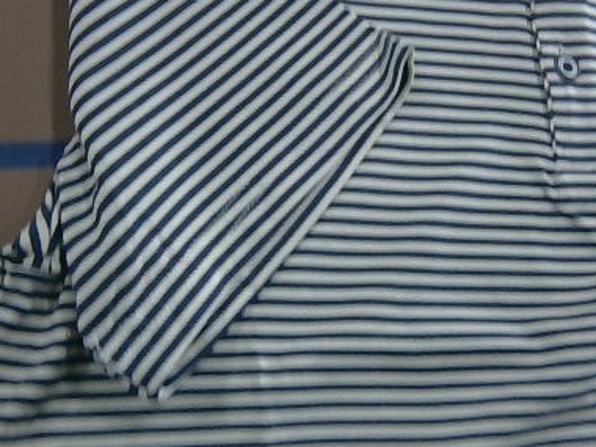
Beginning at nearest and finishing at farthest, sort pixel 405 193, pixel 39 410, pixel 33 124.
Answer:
pixel 39 410 → pixel 33 124 → pixel 405 193

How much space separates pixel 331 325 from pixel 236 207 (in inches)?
2.09

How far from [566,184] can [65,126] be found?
19.5 centimetres

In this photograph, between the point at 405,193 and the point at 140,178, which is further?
the point at 405,193

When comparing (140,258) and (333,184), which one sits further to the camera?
(333,184)

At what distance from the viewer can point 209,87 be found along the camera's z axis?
0.264 meters

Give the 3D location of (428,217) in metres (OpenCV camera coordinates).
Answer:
(0.050, -0.002, 0.277)

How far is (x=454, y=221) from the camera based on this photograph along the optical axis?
0.279m

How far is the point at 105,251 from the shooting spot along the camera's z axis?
0.790 feet

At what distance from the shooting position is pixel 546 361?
0.884 ft

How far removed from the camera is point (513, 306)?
27.2 cm

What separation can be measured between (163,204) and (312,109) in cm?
6.8

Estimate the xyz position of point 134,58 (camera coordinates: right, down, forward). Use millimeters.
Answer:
(-58, -59, 258)

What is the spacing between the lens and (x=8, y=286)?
0.242 metres

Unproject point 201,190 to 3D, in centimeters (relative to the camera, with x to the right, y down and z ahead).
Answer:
(-3.4, -1.2, 25.4)

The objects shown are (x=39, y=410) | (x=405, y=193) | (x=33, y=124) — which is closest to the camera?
(x=39, y=410)

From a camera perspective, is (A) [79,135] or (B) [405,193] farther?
(B) [405,193]

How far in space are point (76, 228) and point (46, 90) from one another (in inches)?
2.15

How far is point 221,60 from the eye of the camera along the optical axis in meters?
0.268

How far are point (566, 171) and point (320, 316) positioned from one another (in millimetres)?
121

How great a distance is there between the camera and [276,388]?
24.9 cm

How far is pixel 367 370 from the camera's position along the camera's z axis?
255 millimetres

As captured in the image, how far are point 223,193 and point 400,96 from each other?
8.3 centimetres
